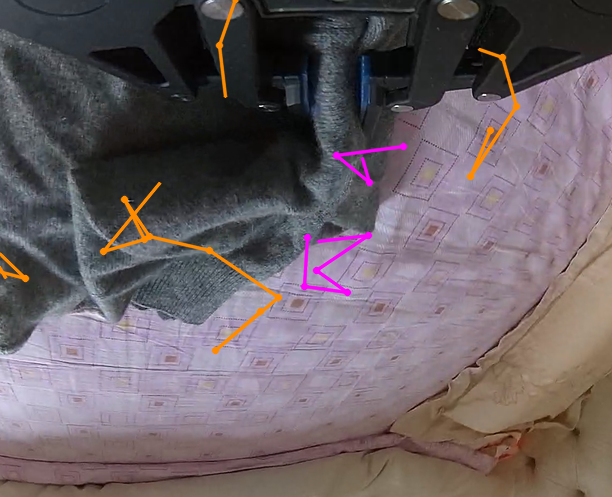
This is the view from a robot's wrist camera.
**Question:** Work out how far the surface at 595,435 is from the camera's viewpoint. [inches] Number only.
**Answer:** 25.7

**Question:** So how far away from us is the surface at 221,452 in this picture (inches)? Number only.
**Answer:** 18.7

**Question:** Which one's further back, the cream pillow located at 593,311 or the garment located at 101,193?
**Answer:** cream pillow

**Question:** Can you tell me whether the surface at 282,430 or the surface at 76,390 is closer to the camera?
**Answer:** surface at 76,390

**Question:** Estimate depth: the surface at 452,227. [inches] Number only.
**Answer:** 11.5

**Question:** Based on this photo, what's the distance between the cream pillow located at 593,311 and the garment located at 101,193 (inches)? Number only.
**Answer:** 22.8

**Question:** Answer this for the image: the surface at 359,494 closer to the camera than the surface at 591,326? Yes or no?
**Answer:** no

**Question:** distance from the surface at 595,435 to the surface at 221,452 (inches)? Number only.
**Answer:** 31.2

